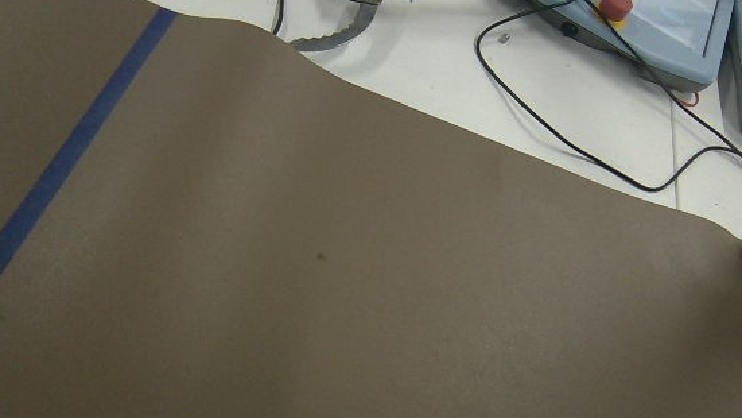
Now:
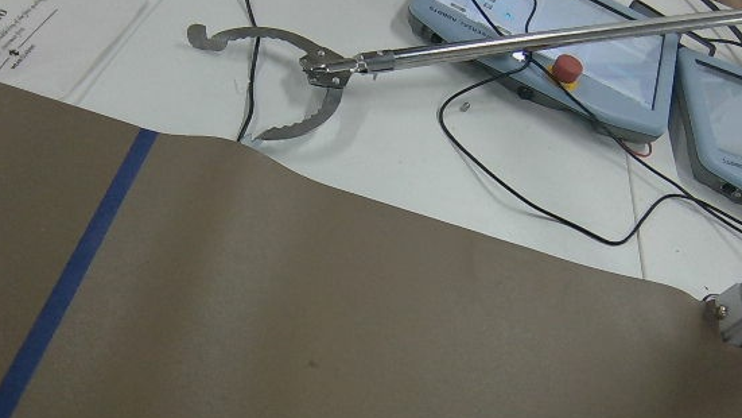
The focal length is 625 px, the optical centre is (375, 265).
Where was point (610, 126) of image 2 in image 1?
[656, 69]
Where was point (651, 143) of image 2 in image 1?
[698, 93]
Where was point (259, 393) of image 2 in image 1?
[262, 278]
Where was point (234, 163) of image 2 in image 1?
[255, 48]
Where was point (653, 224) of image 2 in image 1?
[693, 174]
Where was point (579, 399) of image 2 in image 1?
[601, 322]
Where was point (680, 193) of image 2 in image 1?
[725, 146]
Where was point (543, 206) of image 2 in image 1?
[578, 145]
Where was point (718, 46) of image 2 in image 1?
out of view
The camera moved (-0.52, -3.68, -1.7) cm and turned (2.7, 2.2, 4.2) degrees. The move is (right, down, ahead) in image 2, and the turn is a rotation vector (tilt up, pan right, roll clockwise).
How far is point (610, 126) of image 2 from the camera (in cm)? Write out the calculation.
Same point in image 1: (656, 69)
Lens distortion: small
Corrected for the turn = (656, 69) rotated by (-2.7, -2.2, -4.2) degrees = (610, 85)
Parallax in y = 85 - 126 = -41 px
Pixels from centre = 85 - 265 = -180 px
Depth = (focal length * move down - pixels from centre * move ahead) / parallax = (625 * (-3.68) - (-180) * (-1.7)) / (-41) = (-2300 - 306) / (-41) = -2606 / (-41) = 63.6 cm
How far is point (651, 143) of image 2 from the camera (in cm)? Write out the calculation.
Same point in image 1: (698, 93)
Lens distortion: small
Corrected for the turn = (698, 93) rotated by (-2.7, -2.2, -4.2) degrees = (653, 106)
Parallax in y = 106 - 143 = -37 px
Pixels from centre = 106 - 265 = -159 px
Depth = (focal length * move down - pixels from centre * move ahead) / parallax = (625 * (-3.68) - (-159) * (-1.7)) / (-37) = (-2300 - 270.3) / (-37) = -2570.3 / (-37) = 69.5 cm
